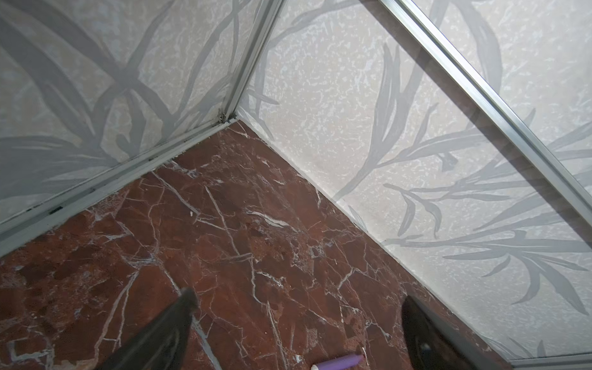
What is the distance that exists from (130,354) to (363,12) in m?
0.535

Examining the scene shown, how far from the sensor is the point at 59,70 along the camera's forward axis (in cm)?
22.6

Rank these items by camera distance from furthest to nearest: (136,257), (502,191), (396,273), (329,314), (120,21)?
1. (396,273)
2. (502,191)
3. (329,314)
4. (136,257)
5. (120,21)

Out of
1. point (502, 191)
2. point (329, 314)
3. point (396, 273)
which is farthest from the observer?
point (396, 273)

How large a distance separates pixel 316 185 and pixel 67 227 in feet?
1.629

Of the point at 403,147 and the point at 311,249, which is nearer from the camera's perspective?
the point at 311,249

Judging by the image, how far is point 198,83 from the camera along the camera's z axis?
438 mm

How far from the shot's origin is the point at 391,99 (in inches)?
18.71

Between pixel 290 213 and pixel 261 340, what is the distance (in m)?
0.240

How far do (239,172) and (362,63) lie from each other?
0.346 m

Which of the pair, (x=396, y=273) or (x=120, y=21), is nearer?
(x=120, y=21)

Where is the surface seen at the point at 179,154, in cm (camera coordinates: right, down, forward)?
(-22.7, -5.5, 42.1)

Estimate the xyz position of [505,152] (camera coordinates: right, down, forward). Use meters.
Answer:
(0.442, -0.064, 0.451)

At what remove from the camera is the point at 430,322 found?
75 millimetres

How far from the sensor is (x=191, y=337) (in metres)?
0.280

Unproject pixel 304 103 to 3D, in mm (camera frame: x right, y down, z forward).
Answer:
(23, -192, 545)

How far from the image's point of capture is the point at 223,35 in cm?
40.8

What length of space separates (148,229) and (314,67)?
1.465 feet

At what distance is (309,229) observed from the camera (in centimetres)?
50.7

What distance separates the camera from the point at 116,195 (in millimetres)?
322

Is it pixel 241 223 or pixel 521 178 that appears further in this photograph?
pixel 521 178

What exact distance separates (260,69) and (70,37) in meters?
0.374

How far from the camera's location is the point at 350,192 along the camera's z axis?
62.7cm
